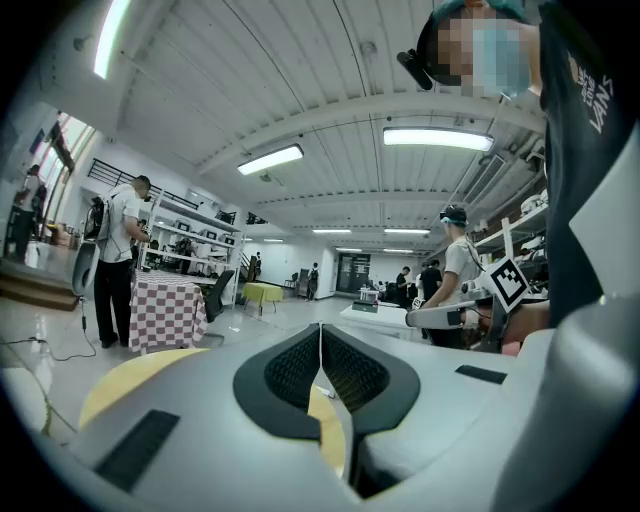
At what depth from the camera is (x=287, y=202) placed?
3890 millimetres

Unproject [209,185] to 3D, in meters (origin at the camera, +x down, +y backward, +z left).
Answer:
(-1.605, -2.908, 2.630)

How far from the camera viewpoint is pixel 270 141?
2.00 m

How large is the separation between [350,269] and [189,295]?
496.0 cm

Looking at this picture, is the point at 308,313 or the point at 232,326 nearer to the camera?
the point at 232,326

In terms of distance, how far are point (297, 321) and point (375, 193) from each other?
3.34 m

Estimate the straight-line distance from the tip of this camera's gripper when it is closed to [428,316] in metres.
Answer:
0.17

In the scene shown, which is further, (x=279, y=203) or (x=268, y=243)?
(x=268, y=243)

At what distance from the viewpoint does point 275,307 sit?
3.98 m

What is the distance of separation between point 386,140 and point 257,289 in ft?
11.74

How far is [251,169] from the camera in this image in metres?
2.15

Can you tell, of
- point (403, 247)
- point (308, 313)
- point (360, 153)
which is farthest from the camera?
point (403, 247)

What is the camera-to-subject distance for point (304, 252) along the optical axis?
5.64 metres

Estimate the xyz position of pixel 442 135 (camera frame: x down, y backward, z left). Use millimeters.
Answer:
(-1235, -1078, -1261)

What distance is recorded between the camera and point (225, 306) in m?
3.26

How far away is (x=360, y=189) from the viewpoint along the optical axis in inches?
121.35

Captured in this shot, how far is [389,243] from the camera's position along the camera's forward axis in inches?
200.96

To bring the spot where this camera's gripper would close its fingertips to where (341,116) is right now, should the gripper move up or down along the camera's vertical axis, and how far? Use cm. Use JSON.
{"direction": "up", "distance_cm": 156.6}

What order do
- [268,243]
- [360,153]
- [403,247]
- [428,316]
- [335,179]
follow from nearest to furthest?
[428,316]
[360,153]
[335,179]
[403,247]
[268,243]

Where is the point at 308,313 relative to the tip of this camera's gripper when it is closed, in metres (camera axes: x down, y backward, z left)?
(1.586, -3.851, 0.362)

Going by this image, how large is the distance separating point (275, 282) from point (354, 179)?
4.73 meters

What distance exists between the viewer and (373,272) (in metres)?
5.33

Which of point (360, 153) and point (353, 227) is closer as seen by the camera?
point (360, 153)

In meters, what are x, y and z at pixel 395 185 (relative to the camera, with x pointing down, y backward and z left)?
(-1.379, -2.733, -1.494)

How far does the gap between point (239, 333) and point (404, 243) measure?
17.742 ft

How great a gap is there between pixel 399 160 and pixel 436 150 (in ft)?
1.98

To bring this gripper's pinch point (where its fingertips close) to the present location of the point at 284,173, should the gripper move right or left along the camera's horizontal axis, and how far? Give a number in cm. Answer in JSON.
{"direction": "left", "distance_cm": 76.2}
